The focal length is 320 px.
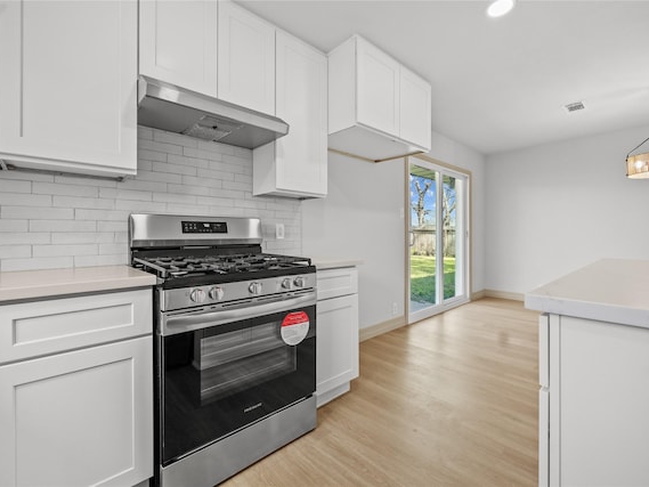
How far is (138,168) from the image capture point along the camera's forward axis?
1875mm

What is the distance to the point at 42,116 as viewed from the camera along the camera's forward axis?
4.45 ft

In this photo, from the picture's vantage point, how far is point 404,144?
2.70 meters

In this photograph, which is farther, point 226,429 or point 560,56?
point 560,56

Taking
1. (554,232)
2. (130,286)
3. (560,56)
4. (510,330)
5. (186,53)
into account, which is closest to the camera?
(130,286)

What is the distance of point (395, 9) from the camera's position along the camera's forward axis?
2.00 metres

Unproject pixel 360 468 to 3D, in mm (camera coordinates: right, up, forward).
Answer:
(175, -1072, 1539)

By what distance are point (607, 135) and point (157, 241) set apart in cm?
579

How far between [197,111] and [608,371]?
1846 millimetres

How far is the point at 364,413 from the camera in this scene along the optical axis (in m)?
2.01

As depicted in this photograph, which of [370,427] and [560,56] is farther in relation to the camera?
[560,56]

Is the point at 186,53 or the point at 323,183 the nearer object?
the point at 186,53

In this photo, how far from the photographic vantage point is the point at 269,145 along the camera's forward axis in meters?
2.19

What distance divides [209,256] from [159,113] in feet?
2.78

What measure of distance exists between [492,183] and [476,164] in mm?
513

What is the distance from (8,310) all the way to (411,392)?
218cm

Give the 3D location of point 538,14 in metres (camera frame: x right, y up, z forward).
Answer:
(1.38, 1.48, 2.05)

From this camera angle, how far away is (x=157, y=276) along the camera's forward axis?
1.37 meters

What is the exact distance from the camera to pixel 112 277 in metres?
1.29

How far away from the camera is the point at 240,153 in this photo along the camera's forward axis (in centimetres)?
231

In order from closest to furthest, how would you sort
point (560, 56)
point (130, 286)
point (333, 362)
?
1. point (130, 286)
2. point (333, 362)
3. point (560, 56)

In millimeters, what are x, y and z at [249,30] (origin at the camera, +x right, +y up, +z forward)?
(-453, 1289, 1960)

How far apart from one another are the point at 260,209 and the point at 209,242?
50cm
